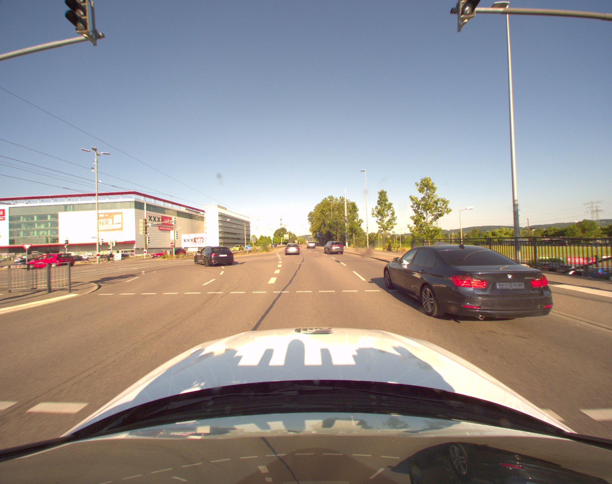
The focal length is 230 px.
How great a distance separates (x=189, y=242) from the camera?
75199mm

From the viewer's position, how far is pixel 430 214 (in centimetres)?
2080

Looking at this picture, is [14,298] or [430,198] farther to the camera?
[430,198]

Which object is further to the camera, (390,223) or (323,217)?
(323,217)

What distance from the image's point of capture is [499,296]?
3395 millimetres

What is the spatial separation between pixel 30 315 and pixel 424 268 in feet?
30.1

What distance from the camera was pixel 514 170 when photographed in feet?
34.9

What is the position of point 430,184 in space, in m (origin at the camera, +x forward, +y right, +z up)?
(20.31, 10.65, 4.92)

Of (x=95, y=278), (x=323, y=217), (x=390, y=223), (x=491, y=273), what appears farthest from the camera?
(x=323, y=217)

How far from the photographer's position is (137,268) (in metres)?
16.0

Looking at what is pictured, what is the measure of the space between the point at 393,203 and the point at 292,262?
20440 millimetres

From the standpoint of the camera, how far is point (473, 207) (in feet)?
75.1

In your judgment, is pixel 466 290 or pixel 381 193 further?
pixel 381 193

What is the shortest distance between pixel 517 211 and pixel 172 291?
1495cm

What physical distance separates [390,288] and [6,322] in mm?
9268

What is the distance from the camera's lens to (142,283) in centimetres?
969

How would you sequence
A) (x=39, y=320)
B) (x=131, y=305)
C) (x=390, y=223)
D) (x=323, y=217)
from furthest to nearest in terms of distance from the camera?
(x=323, y=217)
(x=390, y=223)
(x=131, y=305)
(x=39, y=320)

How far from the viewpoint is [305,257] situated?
23.6 m

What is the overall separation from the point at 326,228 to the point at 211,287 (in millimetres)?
52737

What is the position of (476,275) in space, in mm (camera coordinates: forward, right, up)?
(3576, 2590, -544)

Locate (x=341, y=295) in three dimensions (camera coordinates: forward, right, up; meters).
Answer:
(6.50, 0.89, -1.54)

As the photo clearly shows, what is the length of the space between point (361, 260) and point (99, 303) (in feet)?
49.4

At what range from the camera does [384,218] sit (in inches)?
1256
